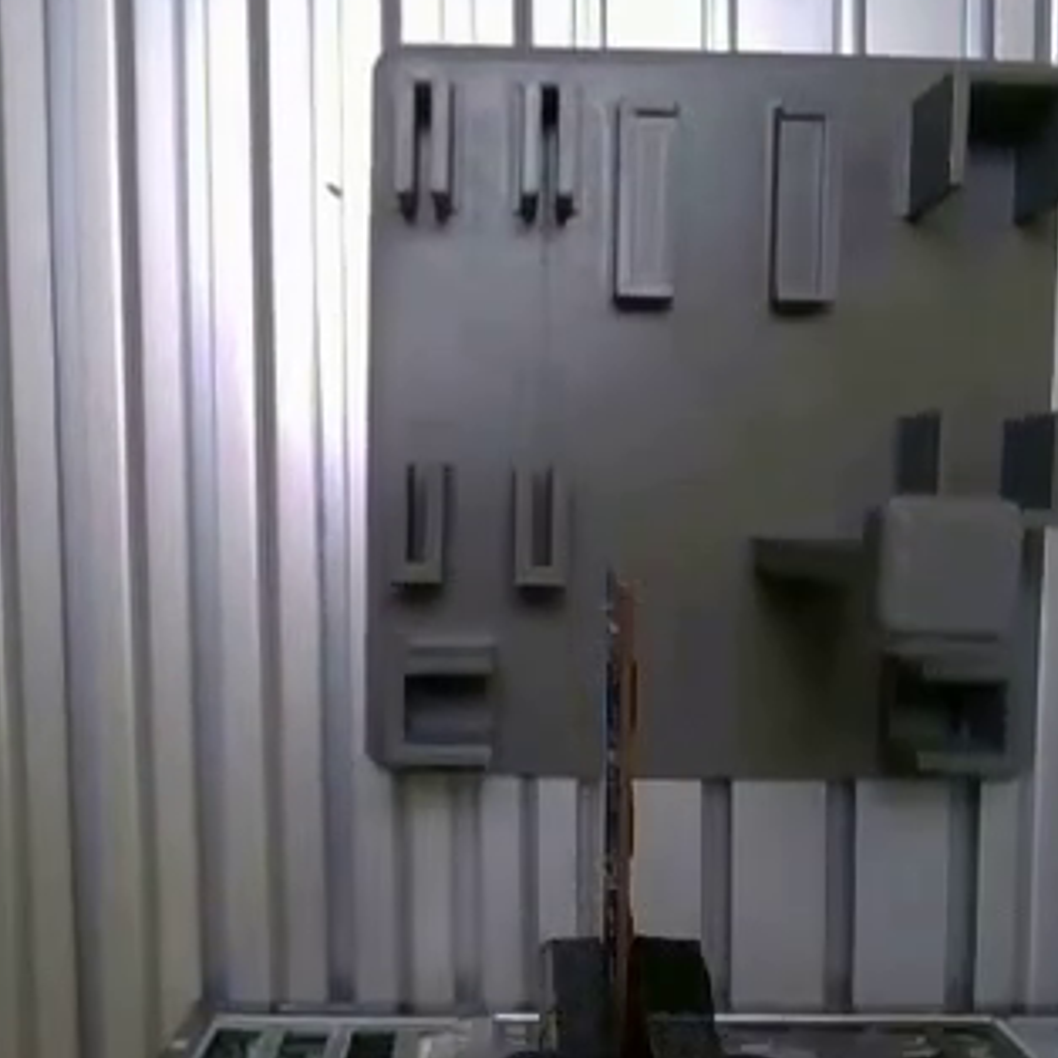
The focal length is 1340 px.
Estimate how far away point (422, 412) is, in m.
0.397
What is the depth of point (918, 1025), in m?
0.410
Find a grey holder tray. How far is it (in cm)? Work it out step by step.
Position in the image: (709, 311)
Edge pixels: (716, 778), (730, 60)
Size in pixels = sqrt((730 - 716)^2 + (778 - 60)^2) = 718 px
Real size: about 21.4 cm
Distance from the camera = focal length * real size / size in pixels = 1340 * 21.4 / 718 = 39.9 cm
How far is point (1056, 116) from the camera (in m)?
0.365
